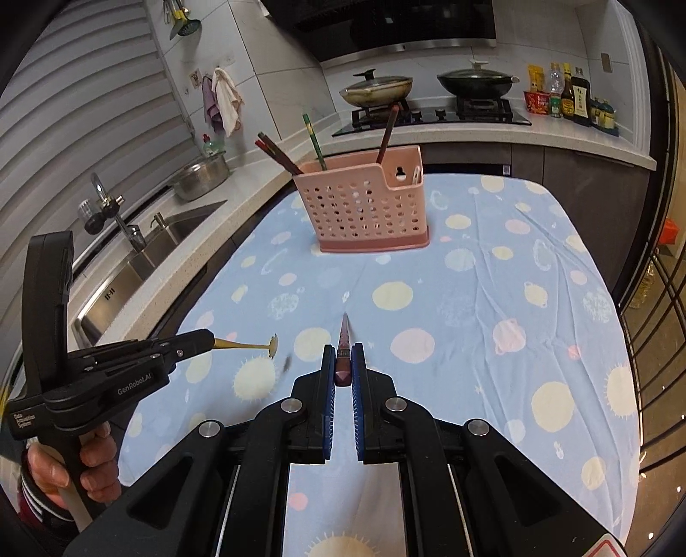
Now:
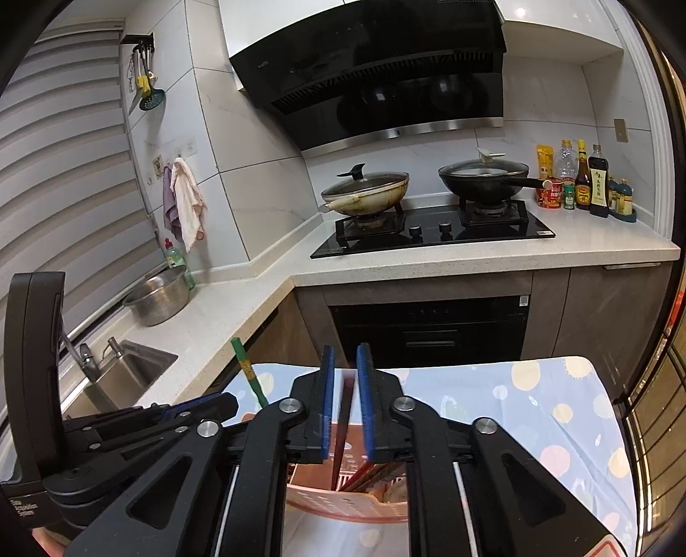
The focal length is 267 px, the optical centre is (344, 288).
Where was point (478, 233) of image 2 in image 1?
[468, 119]
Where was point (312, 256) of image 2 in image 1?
[333, 135]
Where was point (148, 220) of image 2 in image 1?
[184, 123]
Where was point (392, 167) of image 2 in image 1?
[398, 73]
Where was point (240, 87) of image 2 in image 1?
[266, 14]
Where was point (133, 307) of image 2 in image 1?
[177, 186]
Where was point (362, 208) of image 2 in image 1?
[372, 100]
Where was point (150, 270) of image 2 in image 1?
[188, 163]
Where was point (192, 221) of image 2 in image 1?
[232, 113]
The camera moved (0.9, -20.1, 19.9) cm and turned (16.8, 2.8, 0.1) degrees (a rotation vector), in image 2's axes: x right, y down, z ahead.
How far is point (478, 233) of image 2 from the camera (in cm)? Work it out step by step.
Match in image 1: (468, 119)
Lens distortion: too large to triangulate
Estimated depth ≈ 68.0 cm
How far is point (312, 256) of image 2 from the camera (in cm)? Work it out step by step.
Match in image 1: (333, 135)
Lens distortion: too large to triangulate
Estimated depth ≈ 83.6 cm
